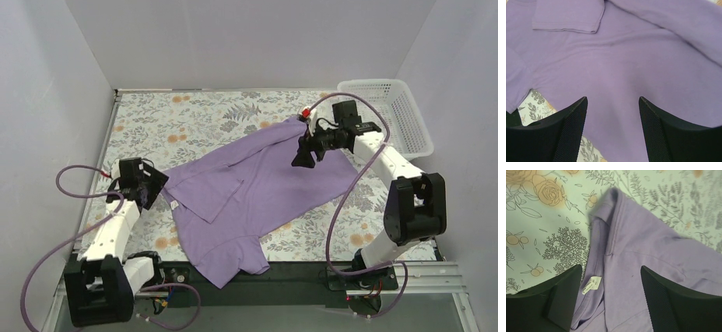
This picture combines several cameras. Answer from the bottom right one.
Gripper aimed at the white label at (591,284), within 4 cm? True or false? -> False
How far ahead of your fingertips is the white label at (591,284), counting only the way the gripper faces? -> 1.3 cm
